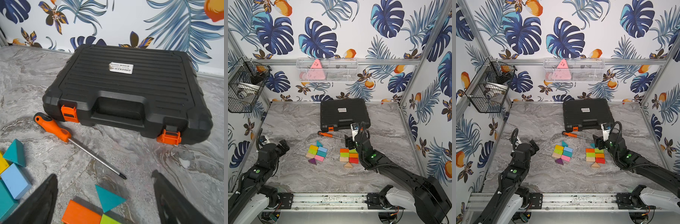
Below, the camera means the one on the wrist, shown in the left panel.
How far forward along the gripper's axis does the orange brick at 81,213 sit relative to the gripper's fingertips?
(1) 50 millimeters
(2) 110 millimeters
(1)
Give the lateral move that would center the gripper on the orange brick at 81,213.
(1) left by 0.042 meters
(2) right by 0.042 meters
(1)
